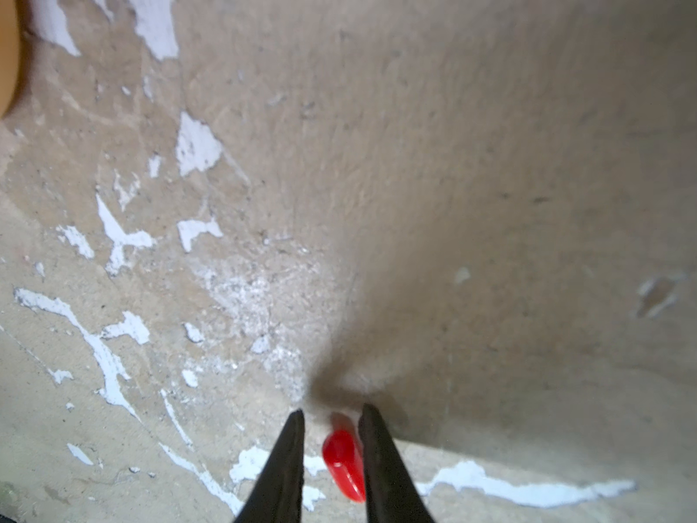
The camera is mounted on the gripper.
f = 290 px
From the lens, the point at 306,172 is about 72 mm away.
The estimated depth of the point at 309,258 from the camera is 80 mm.
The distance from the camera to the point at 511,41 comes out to 55 mm.
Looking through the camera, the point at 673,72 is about 53 mm away.
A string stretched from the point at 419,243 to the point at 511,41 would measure 40 mm.
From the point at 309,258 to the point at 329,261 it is 6 mm.
